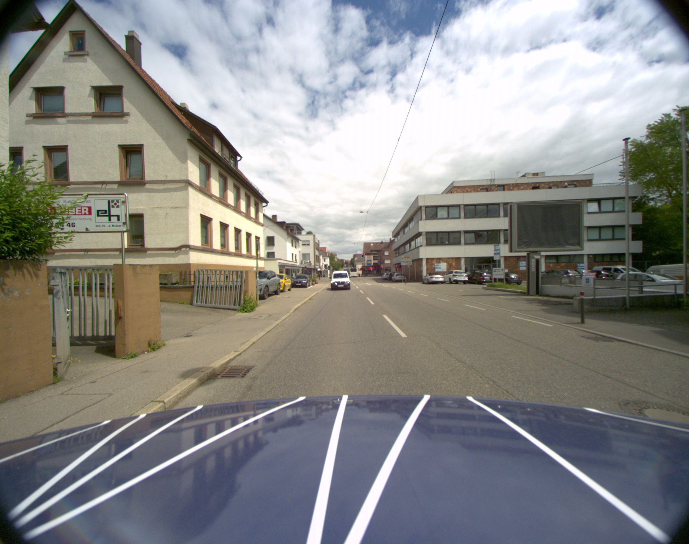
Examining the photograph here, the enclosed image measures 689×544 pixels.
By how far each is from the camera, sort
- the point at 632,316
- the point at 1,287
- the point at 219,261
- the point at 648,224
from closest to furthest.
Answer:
the point at 1,287, the point at 632,316, the point at 219,261, the point at 648,224

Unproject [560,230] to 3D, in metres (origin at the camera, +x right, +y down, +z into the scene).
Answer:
(12.01, -2.47, 13.55)

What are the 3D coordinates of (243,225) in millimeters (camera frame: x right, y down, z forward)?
(-7026, -3363, 16551)

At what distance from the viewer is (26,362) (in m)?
2.92

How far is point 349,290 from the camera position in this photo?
71.4 ft

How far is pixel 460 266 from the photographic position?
3357cm

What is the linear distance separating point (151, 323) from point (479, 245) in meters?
36.0

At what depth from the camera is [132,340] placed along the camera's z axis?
434 centimetres

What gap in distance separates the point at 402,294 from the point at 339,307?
25.6 feet

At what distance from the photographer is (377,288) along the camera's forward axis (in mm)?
23751

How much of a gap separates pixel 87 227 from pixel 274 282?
1036 centimetres

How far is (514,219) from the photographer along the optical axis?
45.2ft

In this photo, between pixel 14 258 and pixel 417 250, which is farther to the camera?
pixel 417 250

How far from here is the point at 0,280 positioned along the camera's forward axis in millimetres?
2711

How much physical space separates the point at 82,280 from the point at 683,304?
15088 mm

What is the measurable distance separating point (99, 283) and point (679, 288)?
15815mm

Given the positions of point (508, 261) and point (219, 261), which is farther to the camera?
point (508, 261)

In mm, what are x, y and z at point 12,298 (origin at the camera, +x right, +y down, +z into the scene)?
(-3864, 275, 2801)

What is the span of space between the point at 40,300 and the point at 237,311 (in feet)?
20.8

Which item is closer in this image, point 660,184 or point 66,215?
point 66,215

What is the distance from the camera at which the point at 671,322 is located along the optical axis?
6.77 meters

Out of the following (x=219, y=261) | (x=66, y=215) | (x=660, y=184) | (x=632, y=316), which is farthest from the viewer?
(x=660, y=184)

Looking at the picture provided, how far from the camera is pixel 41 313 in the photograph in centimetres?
315
